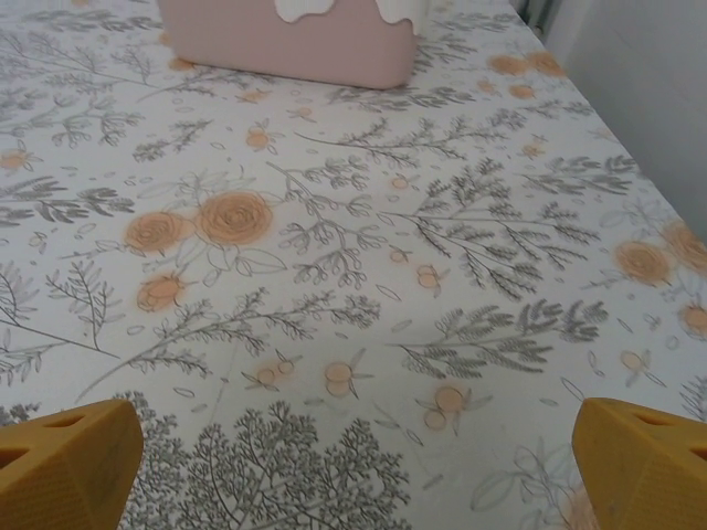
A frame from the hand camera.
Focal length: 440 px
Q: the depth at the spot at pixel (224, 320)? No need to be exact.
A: The spot at pixel (224, 320) sits about 20 centimetres away.
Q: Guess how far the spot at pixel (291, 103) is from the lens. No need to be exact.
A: 30 centimetres, roughly.
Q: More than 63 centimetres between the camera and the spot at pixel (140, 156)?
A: No
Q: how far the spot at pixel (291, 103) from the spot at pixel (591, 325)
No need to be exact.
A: Approximately 23 centimetres.
